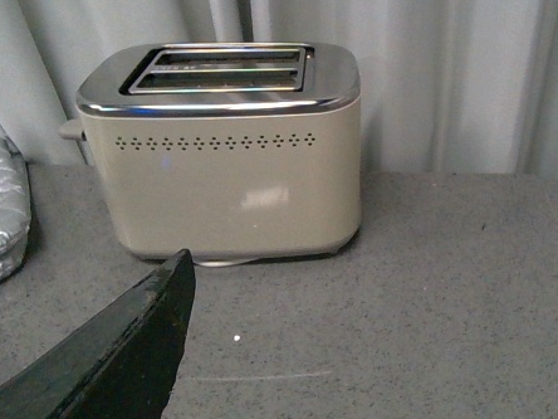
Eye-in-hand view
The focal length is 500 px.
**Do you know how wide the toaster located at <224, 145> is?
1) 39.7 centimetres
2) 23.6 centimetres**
2

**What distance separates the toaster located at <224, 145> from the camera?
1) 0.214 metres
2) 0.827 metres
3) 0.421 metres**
3

